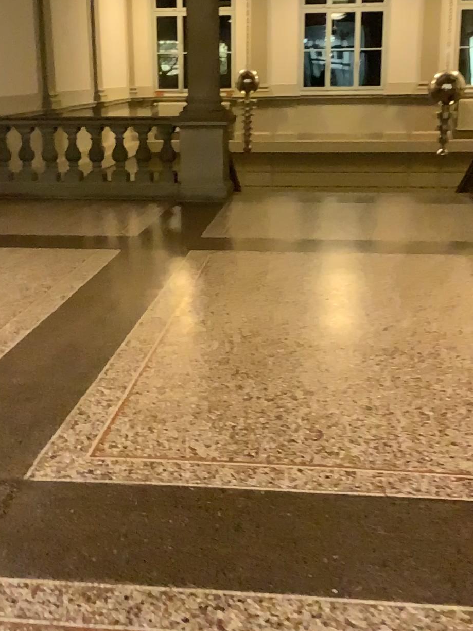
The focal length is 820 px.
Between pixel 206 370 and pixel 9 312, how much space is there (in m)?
1.41

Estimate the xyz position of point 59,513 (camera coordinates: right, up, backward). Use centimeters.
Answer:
(-56, -62, -263)

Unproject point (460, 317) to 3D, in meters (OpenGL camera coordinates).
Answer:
(1.20, 0.00, -4.46)

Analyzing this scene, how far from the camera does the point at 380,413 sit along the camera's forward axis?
3.38 metres

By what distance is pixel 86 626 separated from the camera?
213 cm

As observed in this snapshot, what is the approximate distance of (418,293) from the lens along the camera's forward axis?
479 cm

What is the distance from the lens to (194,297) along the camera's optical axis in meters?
4.81

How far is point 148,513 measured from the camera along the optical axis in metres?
2.62

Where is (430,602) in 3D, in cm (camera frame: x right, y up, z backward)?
(50, -74, -221)

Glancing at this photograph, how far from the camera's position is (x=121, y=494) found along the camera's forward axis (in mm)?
2740

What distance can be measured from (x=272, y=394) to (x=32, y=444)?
1.04 metres

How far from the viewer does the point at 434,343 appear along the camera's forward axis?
4.12 m

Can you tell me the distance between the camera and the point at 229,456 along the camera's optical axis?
3037mm

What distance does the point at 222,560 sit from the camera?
2.39 meters
